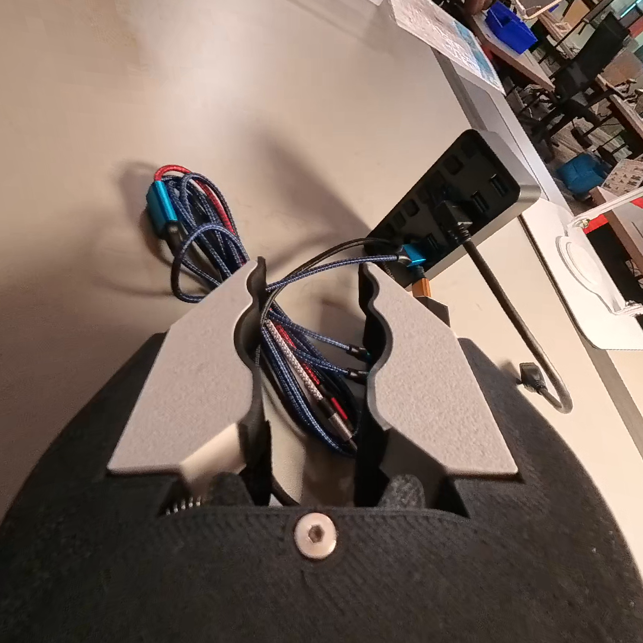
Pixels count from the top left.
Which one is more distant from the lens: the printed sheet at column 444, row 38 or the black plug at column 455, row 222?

The printed sheet.

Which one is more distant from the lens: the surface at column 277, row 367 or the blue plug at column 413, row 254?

The blue plug at column 413, row 254.

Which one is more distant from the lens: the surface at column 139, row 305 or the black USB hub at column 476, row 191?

The black USB hub at column 476, row 191.

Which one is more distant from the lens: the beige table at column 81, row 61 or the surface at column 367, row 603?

The beige table at column 81, row 61.

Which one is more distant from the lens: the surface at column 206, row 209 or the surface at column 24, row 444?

The surface at column 206, row 209.

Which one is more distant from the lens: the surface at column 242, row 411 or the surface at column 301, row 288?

The surface at column 301, row 288.

